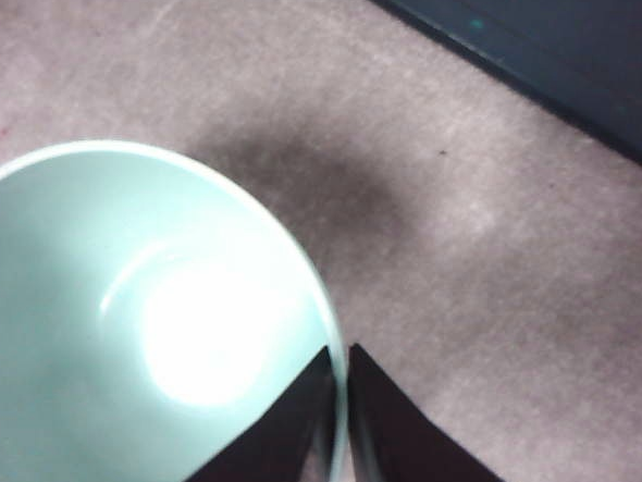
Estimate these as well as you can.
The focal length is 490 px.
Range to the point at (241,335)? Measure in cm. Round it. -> about 17 centimetres
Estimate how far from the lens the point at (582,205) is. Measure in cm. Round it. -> about 15 centimetres
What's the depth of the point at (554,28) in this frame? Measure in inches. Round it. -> about 6 inches
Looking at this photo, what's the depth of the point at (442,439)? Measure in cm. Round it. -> about 8 centimetres
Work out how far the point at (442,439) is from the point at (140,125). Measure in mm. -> about 148 millimetres
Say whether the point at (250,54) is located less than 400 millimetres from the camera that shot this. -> yes
